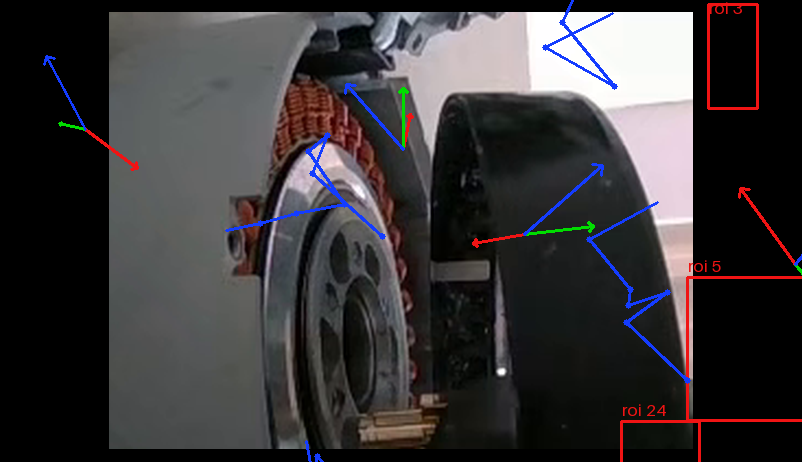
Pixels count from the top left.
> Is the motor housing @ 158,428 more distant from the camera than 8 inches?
No.
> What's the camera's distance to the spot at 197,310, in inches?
About 3.9 inches.
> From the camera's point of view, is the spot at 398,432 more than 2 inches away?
Yes.
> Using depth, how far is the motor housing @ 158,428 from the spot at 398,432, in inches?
About 1.4 inches.
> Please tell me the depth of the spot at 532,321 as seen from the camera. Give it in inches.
About 2.9 inches.
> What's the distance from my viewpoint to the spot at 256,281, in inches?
About 3.9 inches.
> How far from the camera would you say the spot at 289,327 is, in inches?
About 4.2 inches.
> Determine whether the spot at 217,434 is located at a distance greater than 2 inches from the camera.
Yes.
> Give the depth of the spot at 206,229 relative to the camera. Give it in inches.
About 4.0 inches.
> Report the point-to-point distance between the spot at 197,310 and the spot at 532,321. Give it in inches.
About 1.7 inches.
